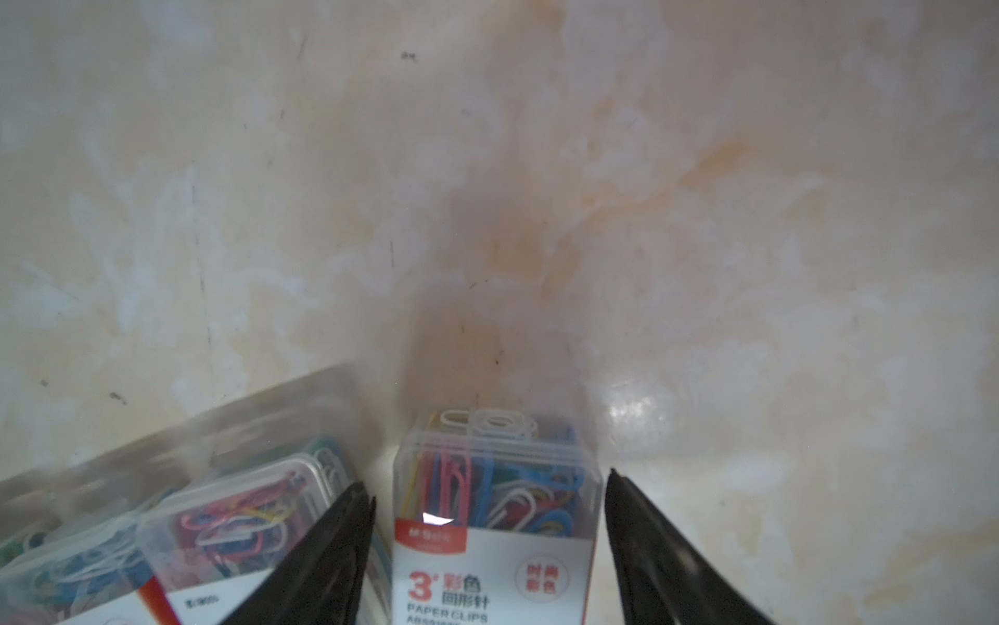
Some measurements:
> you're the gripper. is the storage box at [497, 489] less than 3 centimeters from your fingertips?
Yes.
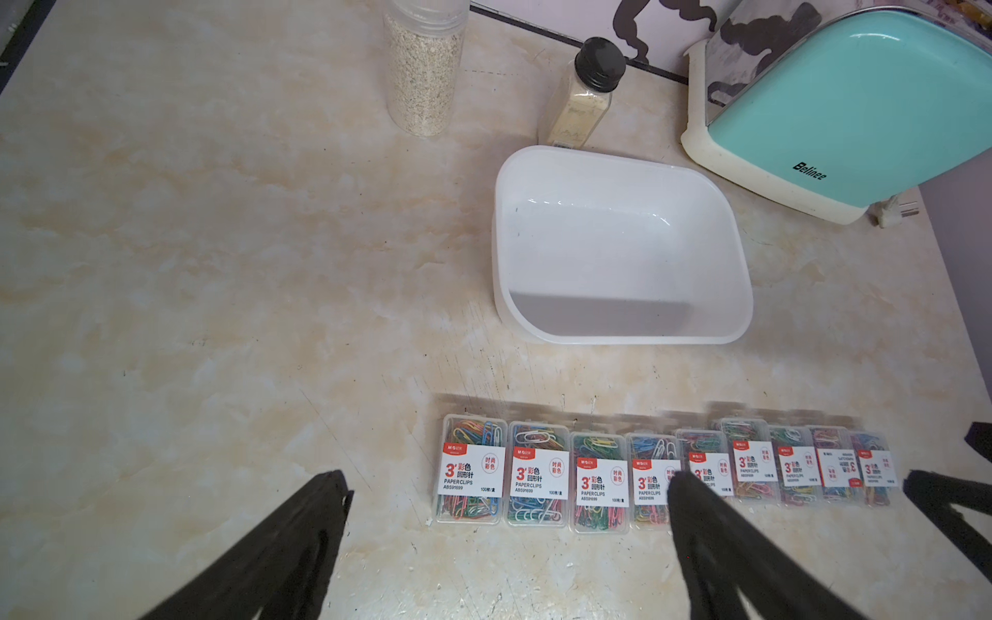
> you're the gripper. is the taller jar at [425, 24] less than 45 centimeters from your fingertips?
Yes.
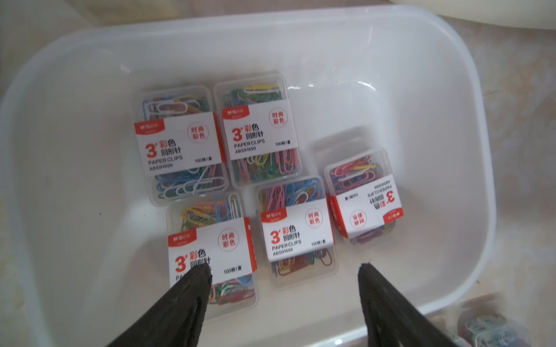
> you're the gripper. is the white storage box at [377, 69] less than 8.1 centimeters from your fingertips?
No.
